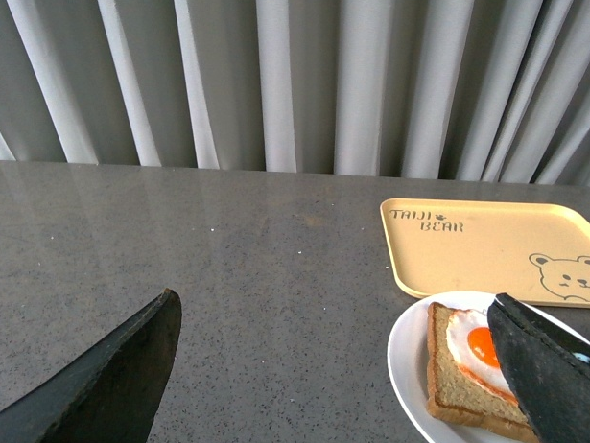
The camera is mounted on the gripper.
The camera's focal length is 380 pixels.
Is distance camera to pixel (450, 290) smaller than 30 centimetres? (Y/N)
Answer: N
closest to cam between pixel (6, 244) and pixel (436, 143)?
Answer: pixel (6, 244)
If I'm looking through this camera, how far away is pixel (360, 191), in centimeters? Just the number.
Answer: 66.9
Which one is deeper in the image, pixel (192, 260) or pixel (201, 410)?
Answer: pixel (192, 260)
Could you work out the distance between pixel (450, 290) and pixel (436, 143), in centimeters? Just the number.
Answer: 30.9
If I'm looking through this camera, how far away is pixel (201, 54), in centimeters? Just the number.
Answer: 59.7
